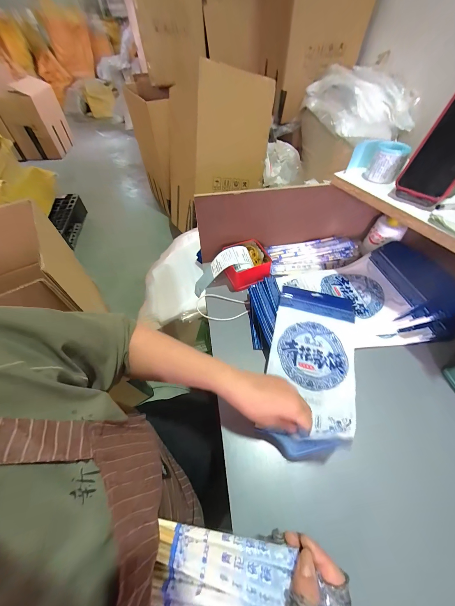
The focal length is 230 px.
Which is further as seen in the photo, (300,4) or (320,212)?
(300,4)

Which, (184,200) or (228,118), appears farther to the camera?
(184,200)

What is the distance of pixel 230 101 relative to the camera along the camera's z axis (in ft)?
3.284

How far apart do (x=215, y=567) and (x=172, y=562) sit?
1.92 inches

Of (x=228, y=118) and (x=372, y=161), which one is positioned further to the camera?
(x=228, y=118)

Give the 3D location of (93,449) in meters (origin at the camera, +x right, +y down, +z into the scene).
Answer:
(-0.119, 0.130, 0.204)

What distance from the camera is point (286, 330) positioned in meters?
0.441

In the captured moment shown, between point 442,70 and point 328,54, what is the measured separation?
50.5 cm

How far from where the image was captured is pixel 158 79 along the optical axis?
1.401 metres

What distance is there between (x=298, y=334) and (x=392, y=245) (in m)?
0.323

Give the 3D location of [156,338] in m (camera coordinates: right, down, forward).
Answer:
(-0.108, 0.054, 0.352)

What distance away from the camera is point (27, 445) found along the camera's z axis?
0.556 feet

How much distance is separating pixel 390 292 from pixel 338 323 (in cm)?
13.7

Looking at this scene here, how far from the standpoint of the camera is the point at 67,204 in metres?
1.629

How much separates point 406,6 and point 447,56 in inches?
10.79

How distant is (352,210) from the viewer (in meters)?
0.555

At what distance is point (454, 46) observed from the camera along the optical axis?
0.946m

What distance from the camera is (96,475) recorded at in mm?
204

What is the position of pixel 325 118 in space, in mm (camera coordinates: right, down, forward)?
(416, -783, 973)

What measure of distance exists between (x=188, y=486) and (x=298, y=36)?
1553mm

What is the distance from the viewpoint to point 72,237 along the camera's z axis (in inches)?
64.95

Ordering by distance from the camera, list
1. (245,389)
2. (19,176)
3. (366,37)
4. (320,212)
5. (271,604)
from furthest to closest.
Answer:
(19,176)
(366,37)
(320,212)
(245,389)
(271,604)

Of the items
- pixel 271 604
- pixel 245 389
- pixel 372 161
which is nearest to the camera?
pixel 271 604
